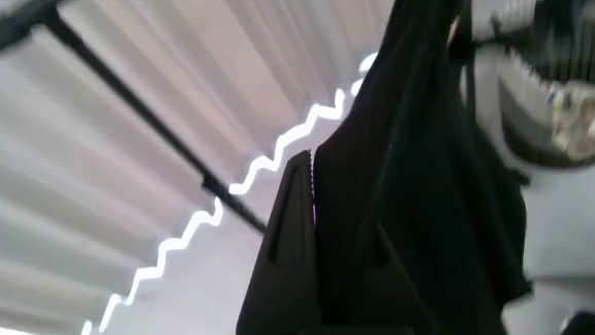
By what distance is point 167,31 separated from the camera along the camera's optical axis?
108.2cm

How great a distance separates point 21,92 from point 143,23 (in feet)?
1.320

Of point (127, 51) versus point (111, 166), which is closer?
point (127, 51)

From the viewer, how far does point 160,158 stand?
52.57 inches

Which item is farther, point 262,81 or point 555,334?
point 262,81

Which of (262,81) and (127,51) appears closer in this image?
(127,51)

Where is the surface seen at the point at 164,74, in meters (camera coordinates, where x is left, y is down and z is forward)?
(0.463, -0.321, 1.156)

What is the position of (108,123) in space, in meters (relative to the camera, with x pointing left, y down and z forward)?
(0.651, -0.151, 1.133)

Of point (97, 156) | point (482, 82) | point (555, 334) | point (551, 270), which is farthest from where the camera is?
point (482, 82)

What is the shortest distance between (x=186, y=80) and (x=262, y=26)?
353mm

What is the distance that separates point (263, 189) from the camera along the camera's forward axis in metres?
1.568

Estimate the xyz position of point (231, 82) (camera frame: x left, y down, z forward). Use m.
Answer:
(0.261, -0.336, 1.328)

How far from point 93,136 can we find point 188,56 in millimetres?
428

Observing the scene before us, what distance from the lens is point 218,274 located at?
55.32 inches

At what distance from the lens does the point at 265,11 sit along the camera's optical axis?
124.7cm

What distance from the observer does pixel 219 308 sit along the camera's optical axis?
1311 mm

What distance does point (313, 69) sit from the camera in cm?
152.8

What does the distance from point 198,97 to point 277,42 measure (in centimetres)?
38.4

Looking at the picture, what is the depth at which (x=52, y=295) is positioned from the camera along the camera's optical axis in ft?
4.293

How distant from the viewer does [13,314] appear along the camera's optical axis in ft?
4.093

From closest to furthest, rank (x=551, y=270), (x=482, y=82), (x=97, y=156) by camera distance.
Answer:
(x=551, y=270)
(x=97, y=156)
(x=482, y=82)

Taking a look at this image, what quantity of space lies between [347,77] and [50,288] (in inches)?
62.66

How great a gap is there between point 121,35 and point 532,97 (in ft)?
3.805
